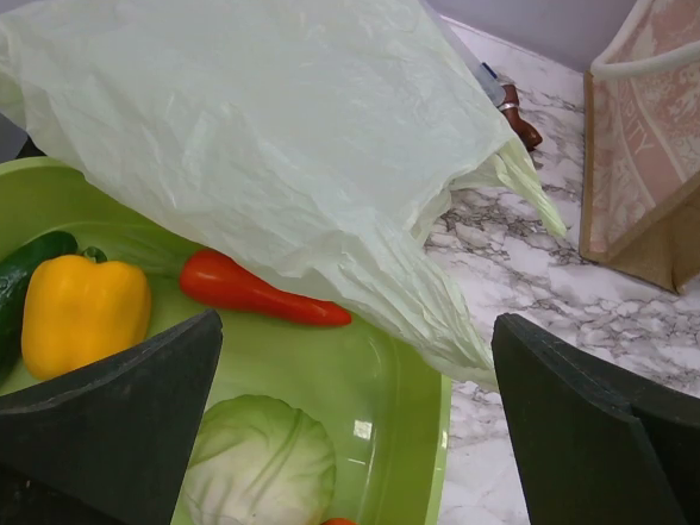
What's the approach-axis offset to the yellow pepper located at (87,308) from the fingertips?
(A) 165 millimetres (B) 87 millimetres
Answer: (B) 87 millimetres
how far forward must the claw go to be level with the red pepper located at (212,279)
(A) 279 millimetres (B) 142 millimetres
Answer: (B) 142 millimetres
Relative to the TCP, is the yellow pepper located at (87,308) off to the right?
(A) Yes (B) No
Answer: (B) No
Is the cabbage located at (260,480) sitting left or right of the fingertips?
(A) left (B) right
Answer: (A) left
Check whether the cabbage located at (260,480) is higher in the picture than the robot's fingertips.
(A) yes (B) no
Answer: (B) no
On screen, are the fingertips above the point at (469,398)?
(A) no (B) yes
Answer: (B) yes
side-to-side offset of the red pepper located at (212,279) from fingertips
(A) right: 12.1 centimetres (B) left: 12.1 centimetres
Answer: (B) left: 12.1 centimetres
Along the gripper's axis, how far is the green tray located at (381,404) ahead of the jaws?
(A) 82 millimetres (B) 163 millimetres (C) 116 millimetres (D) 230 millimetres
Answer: (A) 82 millimetres
